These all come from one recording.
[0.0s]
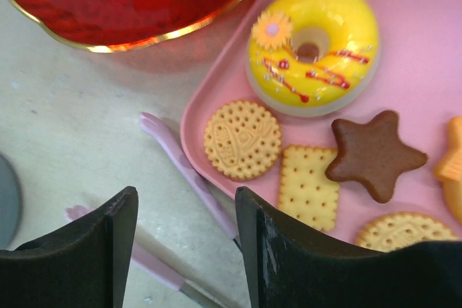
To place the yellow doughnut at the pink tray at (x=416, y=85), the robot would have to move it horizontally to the right in the image.
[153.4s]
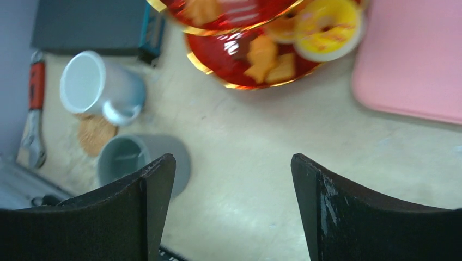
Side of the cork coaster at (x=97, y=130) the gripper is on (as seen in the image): right
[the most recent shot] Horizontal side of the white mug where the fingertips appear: right
